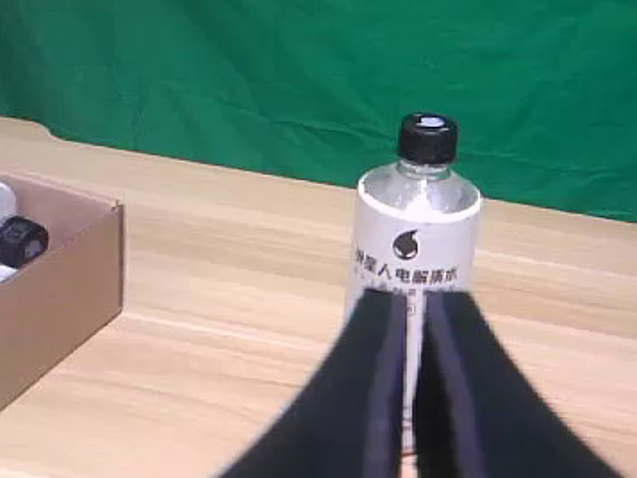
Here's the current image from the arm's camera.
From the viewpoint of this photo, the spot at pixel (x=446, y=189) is 17.1 inches away.
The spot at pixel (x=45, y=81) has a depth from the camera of 32.7 inches.
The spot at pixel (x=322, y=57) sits 29.7 inches from the camera.
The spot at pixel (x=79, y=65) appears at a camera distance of 32.1 inches.
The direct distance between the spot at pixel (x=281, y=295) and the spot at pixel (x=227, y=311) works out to 1.6 inches.
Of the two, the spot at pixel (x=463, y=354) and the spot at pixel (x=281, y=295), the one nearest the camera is the spot at pixel (x=463, y=354).
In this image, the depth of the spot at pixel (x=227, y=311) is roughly 24.1 inches.
